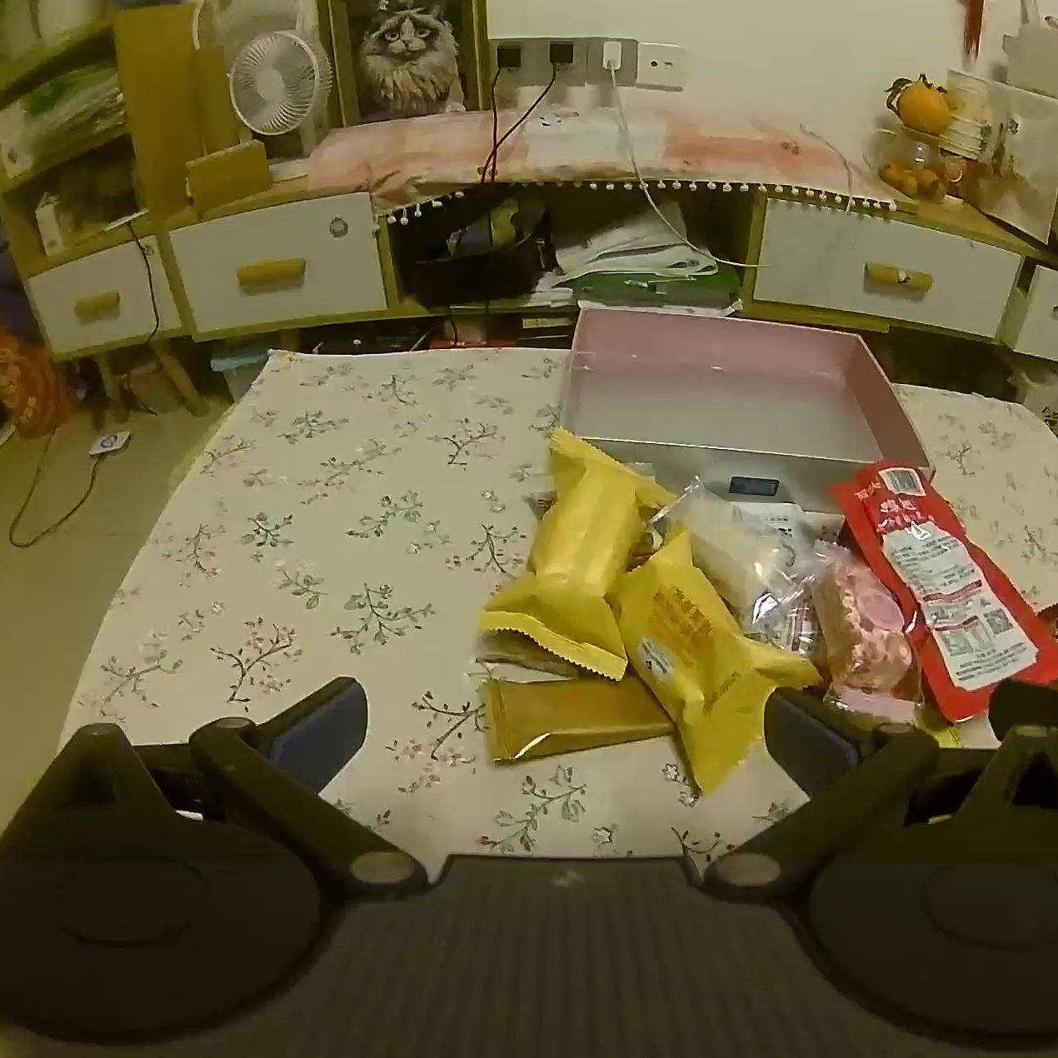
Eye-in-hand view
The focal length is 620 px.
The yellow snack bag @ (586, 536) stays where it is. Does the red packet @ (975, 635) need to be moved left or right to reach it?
Left

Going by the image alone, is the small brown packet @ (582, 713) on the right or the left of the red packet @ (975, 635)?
Left

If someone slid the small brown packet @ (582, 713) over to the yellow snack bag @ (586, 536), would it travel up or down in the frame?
Up

